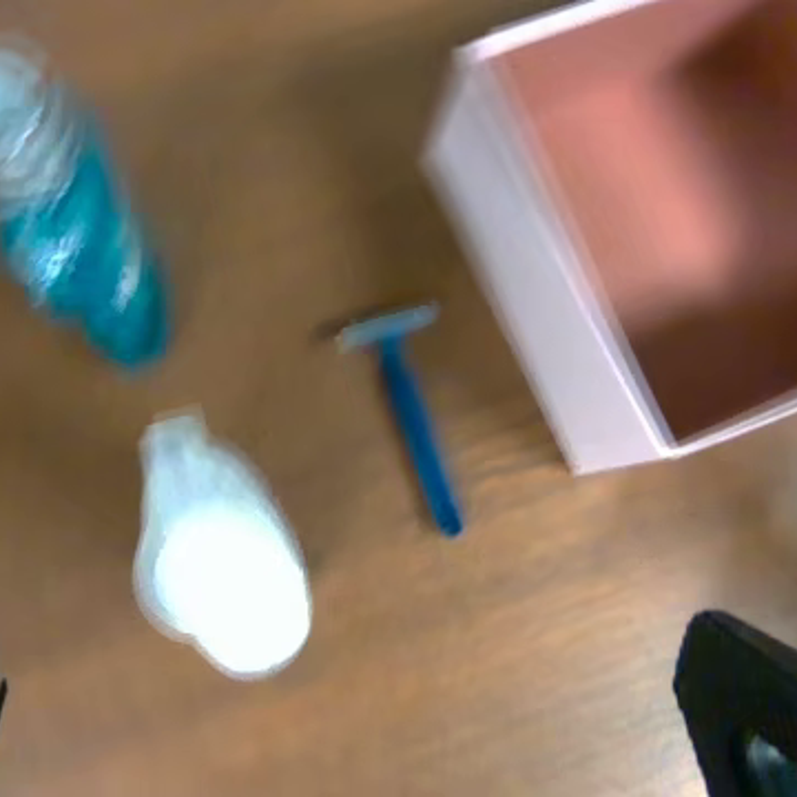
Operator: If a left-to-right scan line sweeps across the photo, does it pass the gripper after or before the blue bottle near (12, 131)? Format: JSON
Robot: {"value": "after"}
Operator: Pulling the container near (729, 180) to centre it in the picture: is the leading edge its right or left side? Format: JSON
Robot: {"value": "left"}
